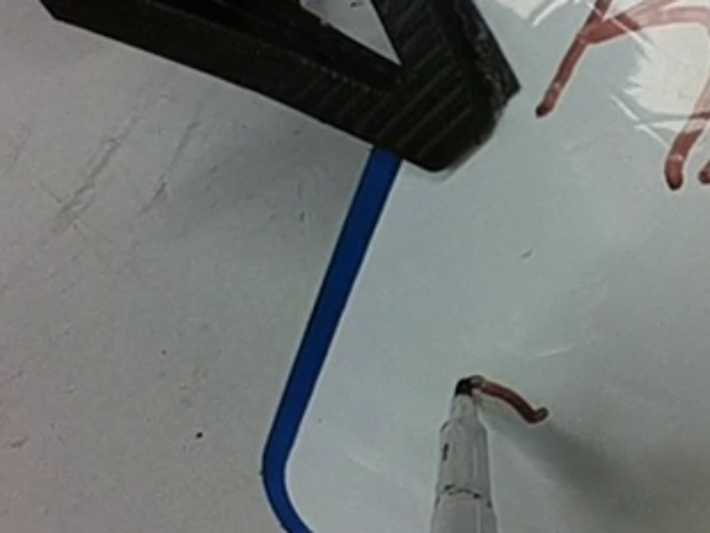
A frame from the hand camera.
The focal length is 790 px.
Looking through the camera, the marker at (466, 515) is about 0.106 m away.
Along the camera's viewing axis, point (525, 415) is 0.138 m out.
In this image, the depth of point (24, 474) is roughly 0.210 m.
